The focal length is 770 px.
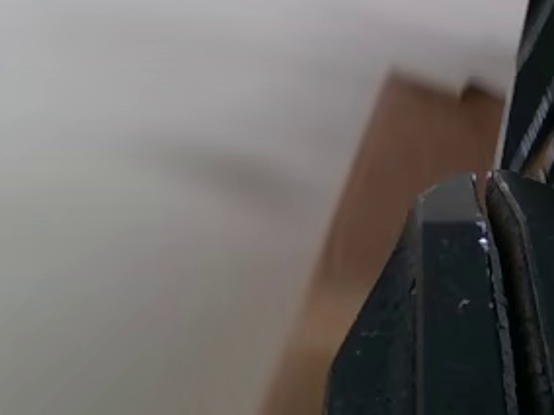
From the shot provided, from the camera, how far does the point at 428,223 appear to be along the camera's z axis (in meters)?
0.07

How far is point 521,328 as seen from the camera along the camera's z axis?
64 mm

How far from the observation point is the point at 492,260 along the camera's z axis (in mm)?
71

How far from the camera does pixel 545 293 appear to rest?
64 millimetres

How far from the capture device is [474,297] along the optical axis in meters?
0.07

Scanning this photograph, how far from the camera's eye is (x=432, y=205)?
80 mm

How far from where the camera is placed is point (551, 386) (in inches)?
2.25

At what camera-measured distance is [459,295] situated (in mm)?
66

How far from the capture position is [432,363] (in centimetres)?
6.1
